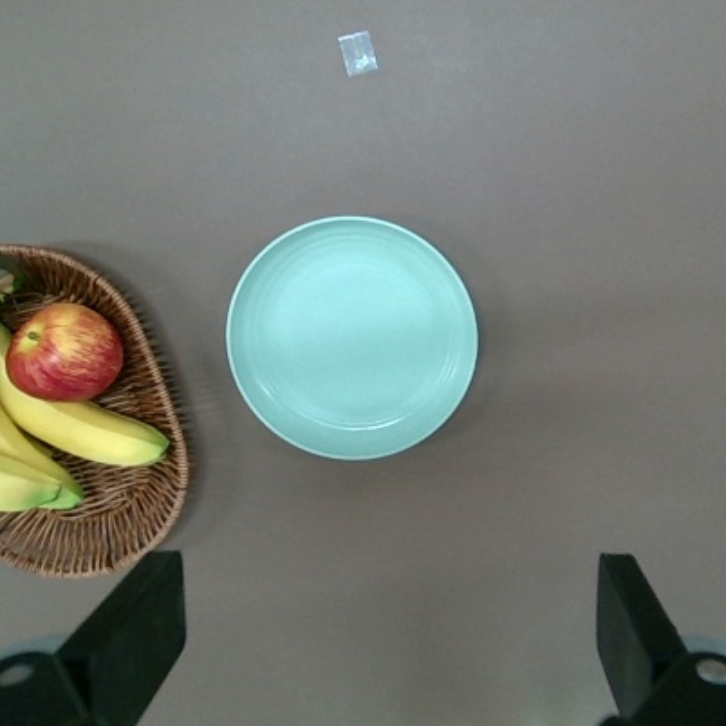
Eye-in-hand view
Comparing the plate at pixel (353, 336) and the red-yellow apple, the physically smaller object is the red-yellow apple.
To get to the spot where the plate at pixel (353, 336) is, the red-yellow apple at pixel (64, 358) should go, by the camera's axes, 7.9 inches right, 0.5 inches up and 2.9 inches forward.
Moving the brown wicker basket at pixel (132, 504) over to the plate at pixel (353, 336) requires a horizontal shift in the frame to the right.
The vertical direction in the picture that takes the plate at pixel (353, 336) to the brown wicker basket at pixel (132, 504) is down.
